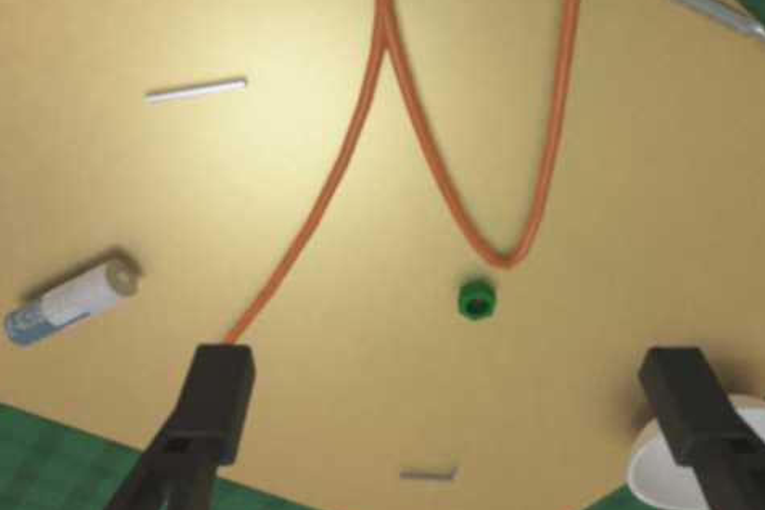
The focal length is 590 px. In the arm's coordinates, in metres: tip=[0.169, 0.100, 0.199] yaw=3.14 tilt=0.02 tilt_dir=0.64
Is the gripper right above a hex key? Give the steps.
Hex key: at (430, 477)
Going straight down, the gripper lands at: (424, 54)
Offset right in the picture ≈ 0.015 m
Offset up in the picture ≈ -0.257 m
Picture right, in the arm's axes = (cos(yaw), sin(yaw)) = (cos(3.14), sin(3.14)) = (-1.000, 0.002)
Picture up, in the arm's axes = (-sin(yaw), cos(yaw)) = (-0.002, -1.000)
Move = offset right * picture right + offset up * picture up = 0.015 * (-1.000, 0.002) + (-0.257) * (-0.002, -1.000) = (-0.014, 0.257) m
Target = tip + move = (0.169, 0.100) + (-0.014, 0.257) = (0.155, 0.357) m
Length of the move = sqrt((-0.014)^2 + 0.257^2) = 0.257 m
Lined up (within 0.02 m)? 0.257 >= 0.02, so no
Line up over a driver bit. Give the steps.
Driver bit: at (195, 90)
Going straight down, the gripper lands at: (424, 54)
Offset right in the picture ≈ -0.082 m
Offset up in the picture ≈ -0.013 m
Picture right, in the arm's axes = (cos(yaw), sin(yaw)) = (cos(3.14), sin(3.14)) = (-1.000, 0.002)
Picture up, in the arm's axes = (-sin(yaw), cos(yaw)) = (-0.002, -1.000)
Move = offset right * picture right + offset up * picture up = -0.082 * (-1.000, 0.002) + (-0.013) * (-0.002, -1.000) = (0.082, 0.013) m
Target = tip + move = (0.169, 0.100) + (0.082, 0.013) = (0.251, 0.113) m
Length of the move = sqrt(0.082^2 + 0.013^2) = 0.083 m
Lined up to begin with (within 0.02 m)? 0.083 >= 0.02, so no
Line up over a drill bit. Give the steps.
Drill bit: at (738, 23)
Going straight down, the gripper lands at: (424, 54)
Offset right in the picture ≈ 0.103 m
Offset up in the picture ≈ 0.014 m
Picture right, in the arm's axes = (cos(yaw), sin(yaw)) = (cos(3.14), sin(3.14)) = (-1.000, 0.002)
Picture up, in the arm's axes = (-sin(yaw), cos(yaw)) = (-0.002, -1.000)
Move = offset right * picture right + offset up * picture up = 0.103 * (-1.000, 0.002) + 0.014 * (-0.002, -1.000) = (-0.103, -0.014) m
Target = tip + move = (0.169, 0.100) + (-0.103, -0.014) = (0.066, 0.086) m
Length of the move = sqrt((-0.103)^2 + (-0.014)^2) = 0.104 m
Lined up to begin with (within 0.02 m)? 0.104 >= 0.02, so no
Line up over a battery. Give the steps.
Battery: at (71, 303)
Going straight down, the gripper lands at: (424, 54)
Offset right in the picture ≈ -0.151 m
Offset up in the picture ≈ -0.103 m
Picture right, in the arm's axes = (cos(yaw), sin(yaw)) = (cos(3.14), sin(3.14)) = (-1.000, 0.002)
Picture up, in the arm's axes = (-sin(yaw), cos(yaw)) = (-0.002, -1.000)
Move = offset right * picture right + offset up * picture up = -0.151 * (-1.000, 0.002) + (-0.103) * (-0.002, -1.000) = (0.151, 0.103) m
Target = tip + move = (0.169, 0.100) + (0.151, 0.103) = (0.320, 0.203) m
Length of the move = sqrt(0.151^2 + 0.103^2) = 0.183 m
Lined up to begin with (within 0.02 m)? 0.183 >= 0.02, so no
